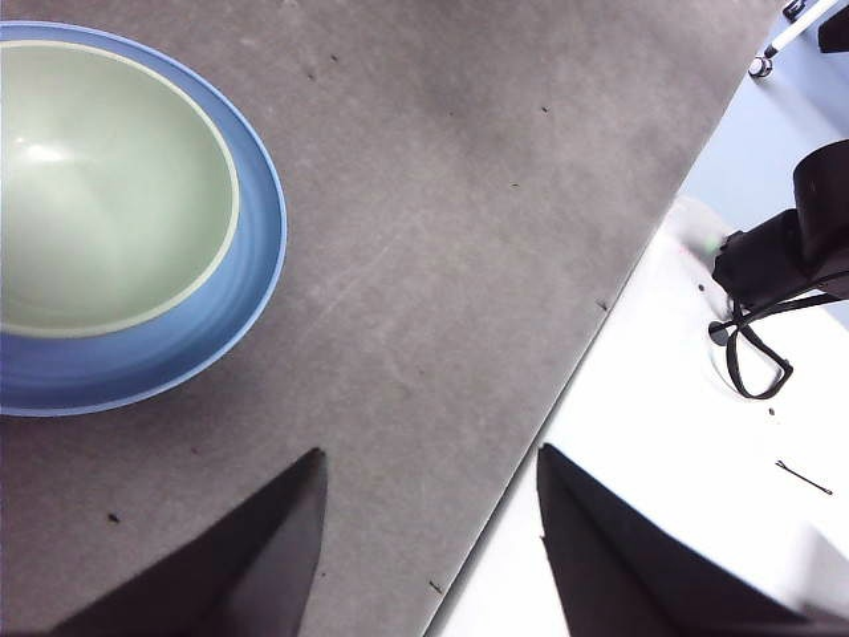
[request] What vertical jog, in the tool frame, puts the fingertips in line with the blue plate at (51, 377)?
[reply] Go 1.4 inches down.
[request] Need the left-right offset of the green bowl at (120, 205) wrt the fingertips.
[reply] From here, 5.8 inches left.
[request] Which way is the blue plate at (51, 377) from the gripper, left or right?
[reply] left
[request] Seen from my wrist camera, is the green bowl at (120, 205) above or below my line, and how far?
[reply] 0.9 inches up in the wrist view.
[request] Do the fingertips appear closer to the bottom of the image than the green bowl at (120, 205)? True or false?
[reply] True.
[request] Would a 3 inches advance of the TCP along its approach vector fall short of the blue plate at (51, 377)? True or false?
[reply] True
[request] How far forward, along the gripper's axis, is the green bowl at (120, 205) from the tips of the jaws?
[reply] 7.0 inches in the pointing direction.
